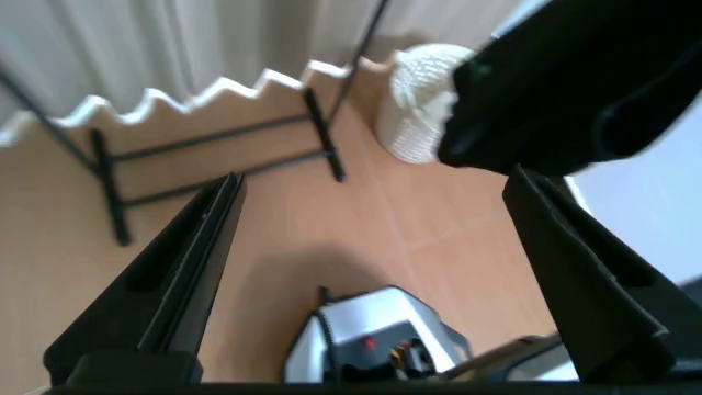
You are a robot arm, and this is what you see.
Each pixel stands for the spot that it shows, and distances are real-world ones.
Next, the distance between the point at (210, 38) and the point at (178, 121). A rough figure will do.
Roughly 34 centimeters.
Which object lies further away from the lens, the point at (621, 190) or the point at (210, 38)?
The point at (621, 190) is the more distant one.
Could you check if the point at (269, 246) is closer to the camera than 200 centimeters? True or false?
True
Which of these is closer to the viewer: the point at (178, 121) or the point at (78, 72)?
Closer: the point at (78, 72)
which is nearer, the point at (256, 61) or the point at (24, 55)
It looks like the point at (24, 55) is nearer.
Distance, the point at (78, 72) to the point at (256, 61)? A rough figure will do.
Estimated: 52 centimeters.
